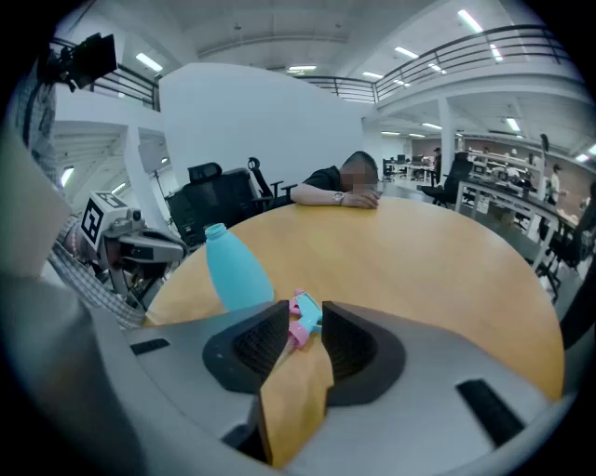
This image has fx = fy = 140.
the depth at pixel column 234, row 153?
approx. 80.1 in

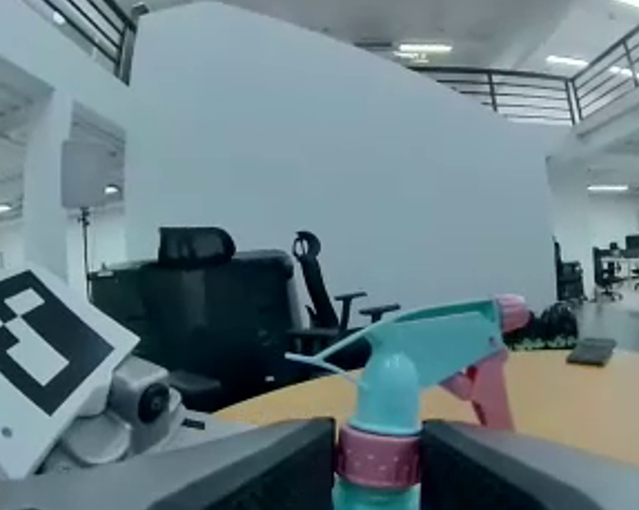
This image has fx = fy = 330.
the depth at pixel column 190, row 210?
approx. 104.6 in

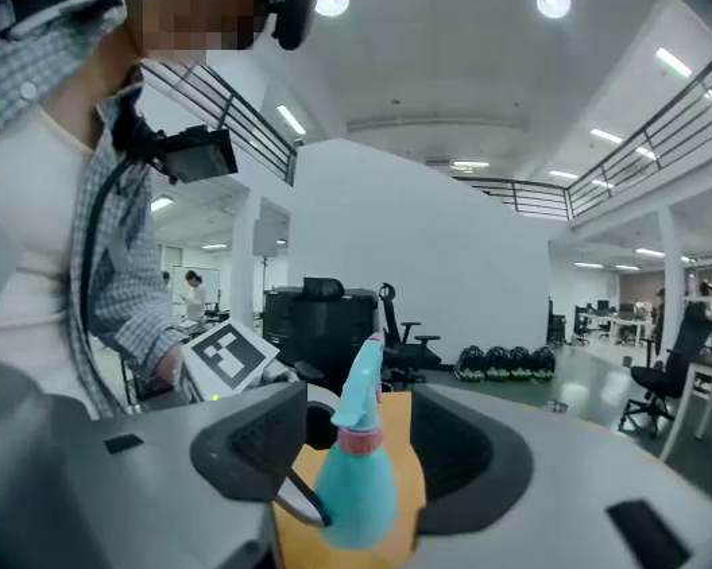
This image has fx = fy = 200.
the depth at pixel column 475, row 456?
approx. 1.8 in

